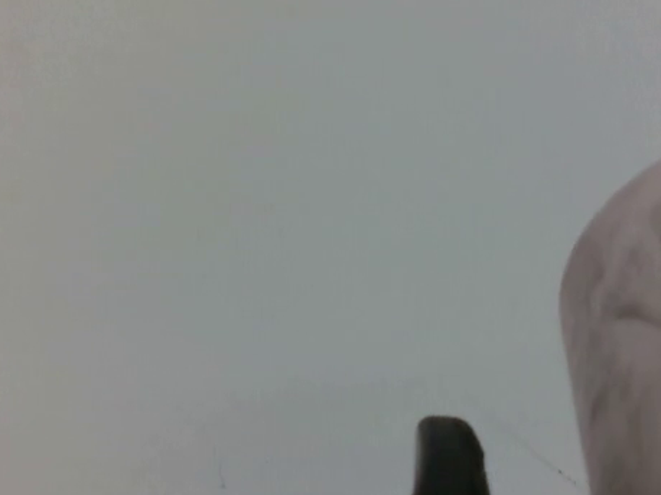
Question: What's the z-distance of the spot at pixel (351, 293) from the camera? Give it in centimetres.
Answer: 30.8

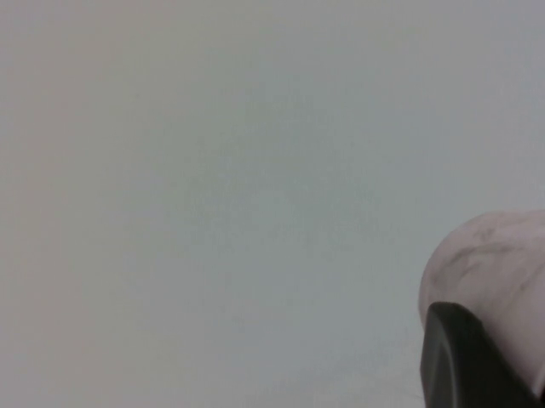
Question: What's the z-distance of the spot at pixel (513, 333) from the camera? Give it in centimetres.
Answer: 10.1

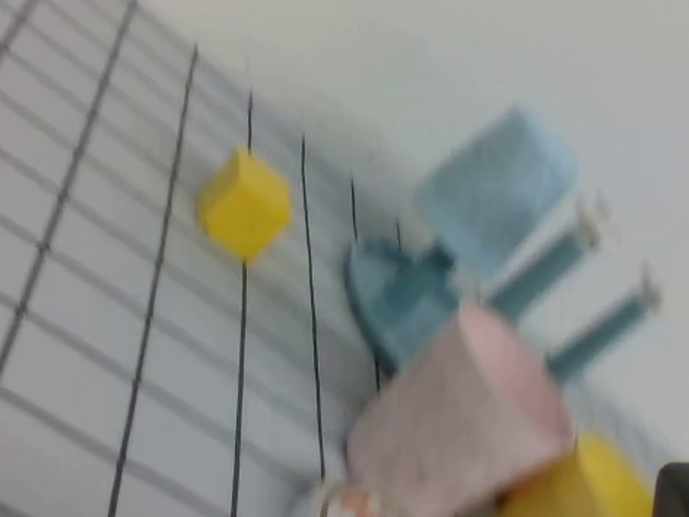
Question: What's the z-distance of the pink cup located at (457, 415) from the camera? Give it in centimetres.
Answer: 38.3

